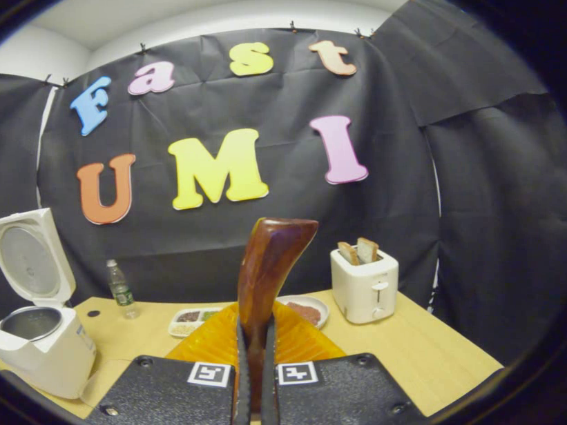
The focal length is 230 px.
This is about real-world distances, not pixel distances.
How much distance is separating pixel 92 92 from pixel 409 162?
152.9 centimetres

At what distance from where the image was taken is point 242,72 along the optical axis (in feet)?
2.580

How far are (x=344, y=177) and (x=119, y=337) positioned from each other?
0.955m

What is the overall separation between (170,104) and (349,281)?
37.94 inches

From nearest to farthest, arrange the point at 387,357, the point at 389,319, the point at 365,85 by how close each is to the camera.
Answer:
1. the point at 387,357
2. the point at 389,319
3. the point at 365,85

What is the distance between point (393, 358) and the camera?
0.978 ft

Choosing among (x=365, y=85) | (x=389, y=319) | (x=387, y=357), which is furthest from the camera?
(x=365, y=85)

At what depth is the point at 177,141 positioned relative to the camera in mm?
753

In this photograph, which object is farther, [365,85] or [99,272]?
[365,85]

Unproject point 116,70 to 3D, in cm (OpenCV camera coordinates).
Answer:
(-79.1, -83.1, 62.4)

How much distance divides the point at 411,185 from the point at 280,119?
626 millimetres

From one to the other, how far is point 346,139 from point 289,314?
0.833m

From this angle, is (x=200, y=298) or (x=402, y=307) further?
(x=200, y=298)

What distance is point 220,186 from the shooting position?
791mm

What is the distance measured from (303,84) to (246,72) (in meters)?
0.263

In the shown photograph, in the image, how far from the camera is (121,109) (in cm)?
66.0

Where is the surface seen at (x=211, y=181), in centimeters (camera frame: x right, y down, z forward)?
(-26.6, -13.2, 78.5)

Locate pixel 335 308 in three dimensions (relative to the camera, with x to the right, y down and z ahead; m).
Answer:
(0.155, 0.303, 0.560)

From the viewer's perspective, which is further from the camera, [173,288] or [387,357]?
[173,288]

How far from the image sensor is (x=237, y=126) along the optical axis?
2.622ft

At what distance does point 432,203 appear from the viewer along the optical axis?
2.714 feet

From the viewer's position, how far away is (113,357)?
28.2cm

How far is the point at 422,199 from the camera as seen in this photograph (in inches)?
32.57
